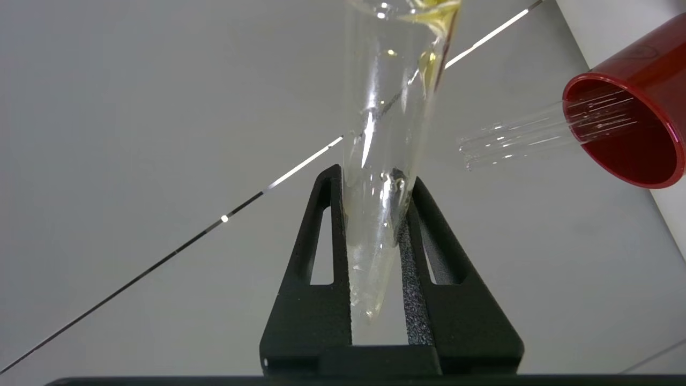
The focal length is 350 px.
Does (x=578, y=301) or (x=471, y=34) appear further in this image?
(x=578, y=301)

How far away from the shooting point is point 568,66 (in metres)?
0.342

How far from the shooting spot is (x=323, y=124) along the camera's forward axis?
14.14 inches

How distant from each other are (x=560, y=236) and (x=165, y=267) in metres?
0.448

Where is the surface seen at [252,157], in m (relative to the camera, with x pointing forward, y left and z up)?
(0.370, 0.094, 0.035)

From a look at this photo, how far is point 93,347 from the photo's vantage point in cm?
42.4

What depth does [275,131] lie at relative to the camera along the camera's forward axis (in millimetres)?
363

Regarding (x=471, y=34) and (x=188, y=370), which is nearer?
(x=471, y=34)

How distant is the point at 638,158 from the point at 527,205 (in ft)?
0.497

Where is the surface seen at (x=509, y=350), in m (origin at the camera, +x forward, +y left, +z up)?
(0.065, -0.032, -0.030)

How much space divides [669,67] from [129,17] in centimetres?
43.0

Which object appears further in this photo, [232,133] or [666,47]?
[232,133]

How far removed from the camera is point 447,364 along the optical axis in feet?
0.213

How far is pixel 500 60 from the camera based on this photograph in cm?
34.2

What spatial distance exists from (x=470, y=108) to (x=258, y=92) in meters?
0.217

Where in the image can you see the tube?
[386,134]

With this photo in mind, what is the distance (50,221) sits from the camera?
391 millimetres

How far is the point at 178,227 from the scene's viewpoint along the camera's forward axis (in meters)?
0.390
